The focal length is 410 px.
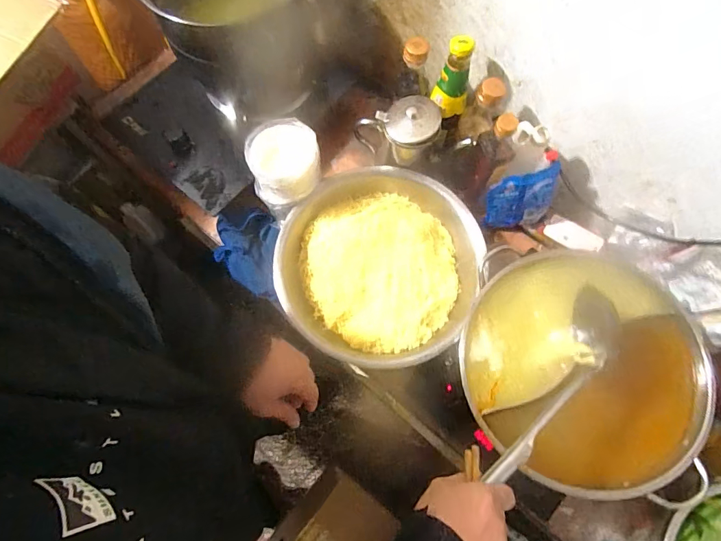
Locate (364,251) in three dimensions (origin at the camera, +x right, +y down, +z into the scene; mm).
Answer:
(6, -34, 742)

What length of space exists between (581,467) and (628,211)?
439 millimetres

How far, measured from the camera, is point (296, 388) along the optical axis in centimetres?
47.5

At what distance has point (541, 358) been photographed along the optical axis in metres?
0.62

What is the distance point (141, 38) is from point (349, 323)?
3.409 feet

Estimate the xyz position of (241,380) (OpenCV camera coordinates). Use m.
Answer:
(-0.128, 0.117, 0.440)

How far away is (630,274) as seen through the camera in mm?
653

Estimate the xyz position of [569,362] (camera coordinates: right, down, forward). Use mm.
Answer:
(305, 135, 611)

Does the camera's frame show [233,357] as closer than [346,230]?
Yes

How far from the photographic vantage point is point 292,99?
81.6 centimetres

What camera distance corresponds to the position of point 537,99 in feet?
2.31

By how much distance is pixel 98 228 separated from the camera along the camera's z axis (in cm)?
29.0

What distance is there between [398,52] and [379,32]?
5.3cm

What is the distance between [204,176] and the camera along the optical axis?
798 mm

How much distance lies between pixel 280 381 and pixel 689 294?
741mm

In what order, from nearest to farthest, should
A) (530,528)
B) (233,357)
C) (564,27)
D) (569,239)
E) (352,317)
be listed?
(233,357), (564,27), (352,317), (569,239), (530,528)

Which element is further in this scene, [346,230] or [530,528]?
[530,528]

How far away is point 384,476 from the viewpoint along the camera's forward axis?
1291 millimetres

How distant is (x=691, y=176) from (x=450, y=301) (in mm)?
404

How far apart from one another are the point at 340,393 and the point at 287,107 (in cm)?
95.0

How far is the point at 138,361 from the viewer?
0.32 m

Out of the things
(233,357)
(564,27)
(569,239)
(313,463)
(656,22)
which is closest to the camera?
(233,357)
